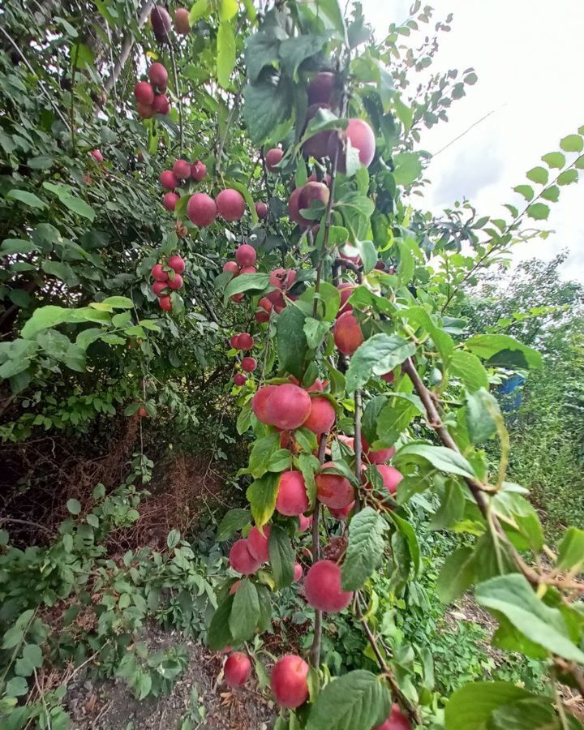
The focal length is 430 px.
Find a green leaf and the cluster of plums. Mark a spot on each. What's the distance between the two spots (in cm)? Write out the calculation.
Green leaf: at (363, 548), depth ≈ 25.8 cm
Cluster of plums: at (167, 280), depth ≈ 71.3 cm
Difference across the image ≈ 35.3 cm
Depth difference = 71.3 - 25.8 = 45.5 cm
Total distance = sqrt(difference across the image^2 + depth difference^2) = sqrt(35.3^2 + 45.5^2) = 57.6 cm
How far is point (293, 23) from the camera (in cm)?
32.7
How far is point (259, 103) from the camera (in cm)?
30.7
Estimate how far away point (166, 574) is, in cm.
62.4
